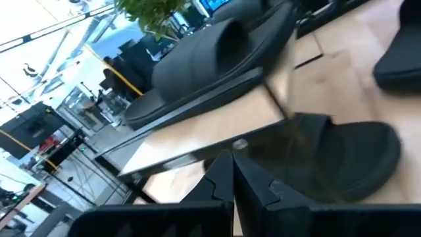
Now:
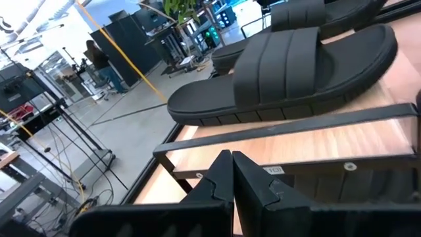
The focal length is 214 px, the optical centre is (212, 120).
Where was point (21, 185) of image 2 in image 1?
[50, 215]
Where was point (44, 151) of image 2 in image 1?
[67, 181]
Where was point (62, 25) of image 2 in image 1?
[78, 62]
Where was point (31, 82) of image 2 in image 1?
[50, 118]
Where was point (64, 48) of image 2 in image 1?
[82, 82]
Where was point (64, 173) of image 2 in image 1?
[88, 200]
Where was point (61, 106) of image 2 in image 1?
[80, 136]
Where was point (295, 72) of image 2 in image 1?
[200, 63]
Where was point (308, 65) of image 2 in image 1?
[211, 54]
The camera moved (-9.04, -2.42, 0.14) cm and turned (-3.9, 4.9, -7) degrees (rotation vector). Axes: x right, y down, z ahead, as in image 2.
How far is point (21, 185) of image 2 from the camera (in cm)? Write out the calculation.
Match in image 1: (50, 215)
Lens distortion: small
Corrected for the turn = (50, 215) rotated by (3.9, -4.9, 7) degrees = (14, 182)
Disparity in x = 14 - 21 = -7 px, too small to triangulate
Depth ≈ 233.2 cm
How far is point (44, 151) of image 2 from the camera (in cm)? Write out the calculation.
Match in image 1: (67, 181)
Lens distortion: small
Corrected for the turn = (67, 181) rotated by (3.9, -4.9, 7) degrees = (35, 149)
Disparity in x = 35 - 44 = -9 px, too small to triangulate
Depth ≈ 281.3 cm
